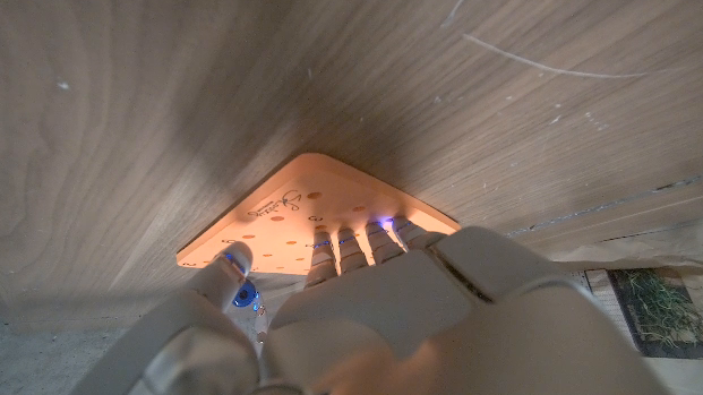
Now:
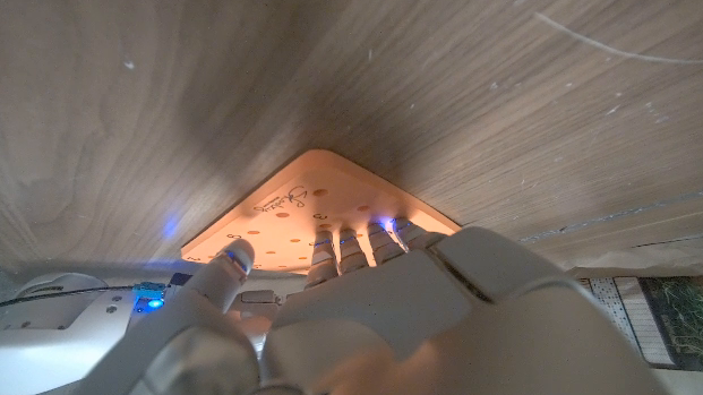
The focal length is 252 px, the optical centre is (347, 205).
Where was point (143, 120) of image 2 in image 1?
[88, 137]
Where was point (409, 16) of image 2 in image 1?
[341, 37]
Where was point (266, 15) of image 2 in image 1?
[198, 37]
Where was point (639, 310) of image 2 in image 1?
[607, 301]
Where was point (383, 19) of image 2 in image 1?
[316, 41]
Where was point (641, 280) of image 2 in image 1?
[610, 272]
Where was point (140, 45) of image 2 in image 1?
[72, 66]
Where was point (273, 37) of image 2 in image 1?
[209, 58]
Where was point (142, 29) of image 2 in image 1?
[70, 52]
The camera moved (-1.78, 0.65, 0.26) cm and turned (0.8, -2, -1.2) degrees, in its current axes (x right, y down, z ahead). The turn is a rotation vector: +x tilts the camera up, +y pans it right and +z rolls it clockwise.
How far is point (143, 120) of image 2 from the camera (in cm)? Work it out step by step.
Same point in image 1: (88, 137)
Lens distortion: small, but non-square pixels can throw off triangulation
Estimated depth ≈ 10.9 cm
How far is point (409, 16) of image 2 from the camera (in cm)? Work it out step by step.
Same point in image 1: (341, 37)
Lens distortion: small, but non-square pixels can throw off triangulation
Estimated depth ≈ 8.1 cm
